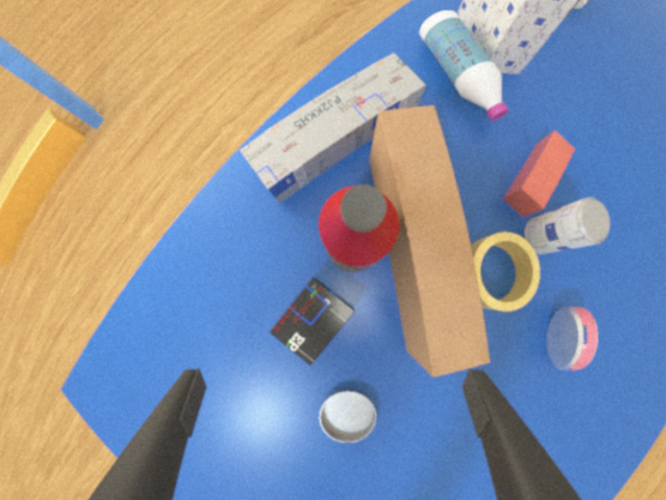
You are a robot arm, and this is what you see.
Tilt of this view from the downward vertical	6 deg
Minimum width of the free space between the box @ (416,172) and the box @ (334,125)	22 mm
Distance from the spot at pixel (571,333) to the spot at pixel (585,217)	155 mm
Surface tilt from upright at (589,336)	79 deg
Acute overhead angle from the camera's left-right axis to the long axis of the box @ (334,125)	37 deg
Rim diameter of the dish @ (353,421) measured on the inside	69 mm
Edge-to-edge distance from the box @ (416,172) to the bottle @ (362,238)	8 mm
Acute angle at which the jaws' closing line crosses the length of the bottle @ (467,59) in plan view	66 deg
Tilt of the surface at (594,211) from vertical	90 deg
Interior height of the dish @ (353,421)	18 mm
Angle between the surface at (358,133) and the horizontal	89 deg
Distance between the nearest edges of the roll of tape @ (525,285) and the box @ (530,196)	47 mm
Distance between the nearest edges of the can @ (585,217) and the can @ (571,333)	76 mm
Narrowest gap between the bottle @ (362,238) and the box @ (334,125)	69 mm
